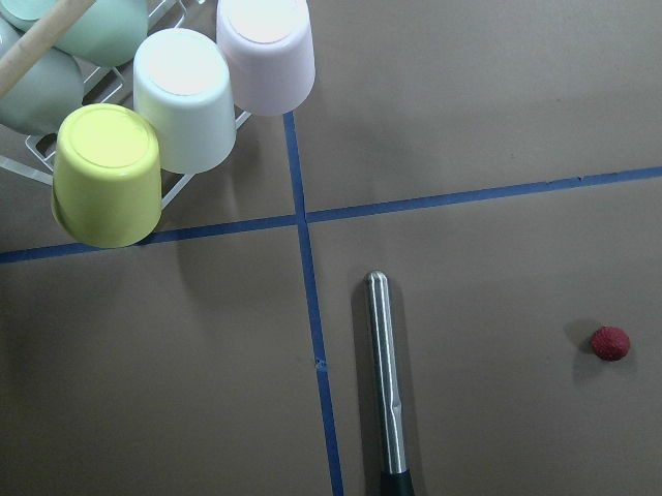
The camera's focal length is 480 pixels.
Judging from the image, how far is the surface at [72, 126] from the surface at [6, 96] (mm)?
Approximately 79 mm.
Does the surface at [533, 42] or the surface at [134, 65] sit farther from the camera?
It would be the surface at [533, 42].
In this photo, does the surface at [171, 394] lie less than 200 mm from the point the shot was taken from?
nope
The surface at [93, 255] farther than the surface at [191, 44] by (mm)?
That's about 138 mm.
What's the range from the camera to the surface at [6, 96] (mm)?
Estimated at 322 mm.
